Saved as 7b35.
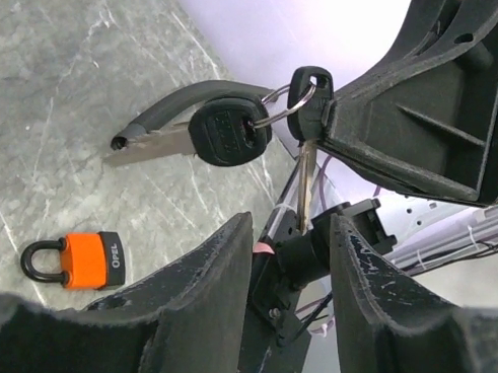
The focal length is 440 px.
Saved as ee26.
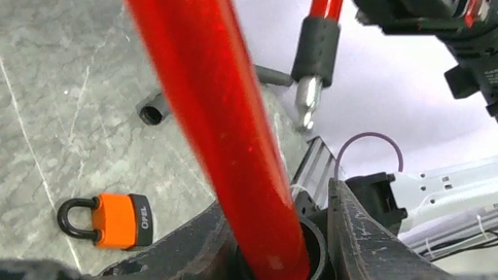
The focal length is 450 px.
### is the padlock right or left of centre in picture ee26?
left

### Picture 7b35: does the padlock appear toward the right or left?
left

